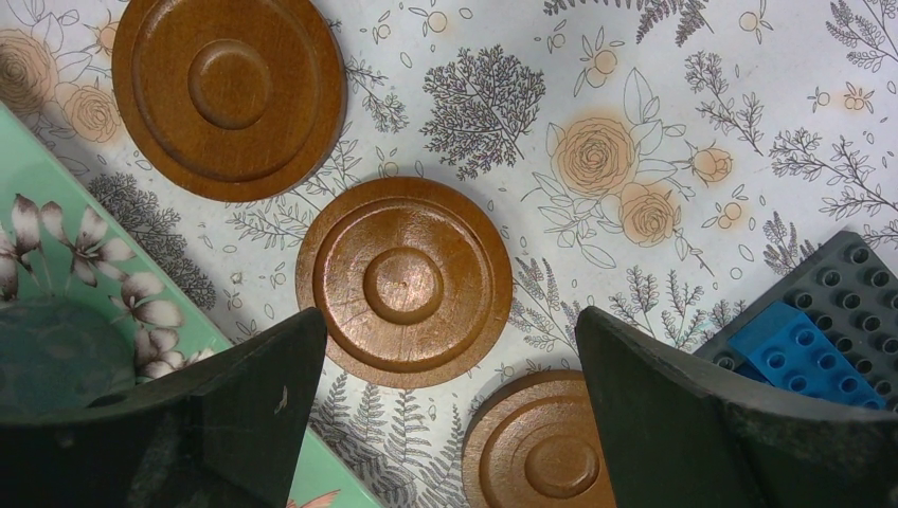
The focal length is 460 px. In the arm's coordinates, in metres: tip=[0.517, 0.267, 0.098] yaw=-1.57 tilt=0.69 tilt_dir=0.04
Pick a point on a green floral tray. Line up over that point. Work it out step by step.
Green floral tray: pixel (73, 258)
Where the gripper would land: (457, 266)
Error right in the picture ≈ -0.203 m
Error up in the picture ≈ 0.003 m
Picture right, in the arm's axes = (cos(yaw), sin(yaw)) = (cos(-1.57), sin(-1.57)) = (0.001, -1.000)
Picture up, in the arm's axes = (-sin(yaw), cos(yaw)) = (1.000, 0.001)
Move = error right × picture right + error up × picture up = -0.203 × (0.001, -1.000) + 0.003 × (1.000, 0.001) = (0.003, 0.203) m
New position = tip + move = (0.517, 0.267) + (0.003, 0.203) = (0.520, 0.470) m
Distance to move = √(0.003² + 0.203²) = 0.203 m
Lined up already (within 0.02 m)? 0.203 ≥ 0.02, so no
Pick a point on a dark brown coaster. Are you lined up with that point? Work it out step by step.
Dark brown coaster: pixel (403, 267)
Where the gripper would land: (457, 266)
Error right in the picture ≈ -0.027 m
Error up in the picture ≈ -0.001 m
Picture right, in the arm's axes = (cos(yaw), sin(yaw)) = (cos(-1.57), sin(-1.57)) = (0.001, -1.000)
Picture up, in the arm's axes = (-sin(yaw), cos(yaw)) = (1.000, 0.001)
Move = error right × picture right + error up × picture up = -0.027 × (0.001, -1.000) + (-0.001) × (1.000, 0.001) = (-0.001, 0.027) m
New position = tip + move = (0.517, 0.267) + (-0.001, 0.027) = (0.516, 0.294) m
Distance to move = √((-0.001)² + 0.027²) = 0.027 m
Lined up (within 0.02 m)? 0.027 ≥ 0.02, so no
